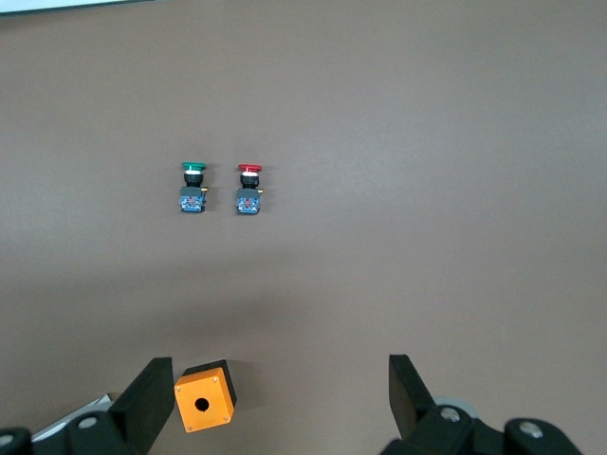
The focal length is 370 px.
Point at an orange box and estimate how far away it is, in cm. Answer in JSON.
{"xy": [205, 395], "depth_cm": 56.5}
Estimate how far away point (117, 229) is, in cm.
60.7
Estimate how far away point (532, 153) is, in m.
0.608
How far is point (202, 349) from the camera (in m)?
0.624
